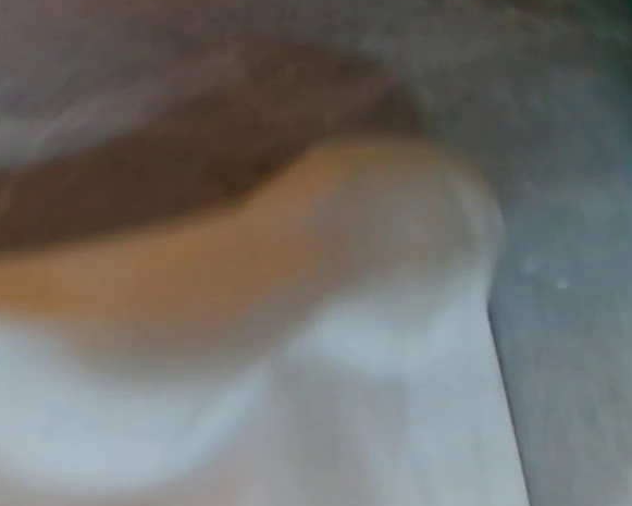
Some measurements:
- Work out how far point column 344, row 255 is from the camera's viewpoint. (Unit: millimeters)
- Approx. 155 mm
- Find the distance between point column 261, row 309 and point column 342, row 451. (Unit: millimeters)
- Approx. 36 mm
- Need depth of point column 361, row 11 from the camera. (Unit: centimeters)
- Approx. 15.3 cm
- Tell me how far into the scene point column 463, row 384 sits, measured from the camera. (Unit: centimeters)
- Approx. 16.0 cm
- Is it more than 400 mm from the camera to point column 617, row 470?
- No
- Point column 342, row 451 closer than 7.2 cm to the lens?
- No
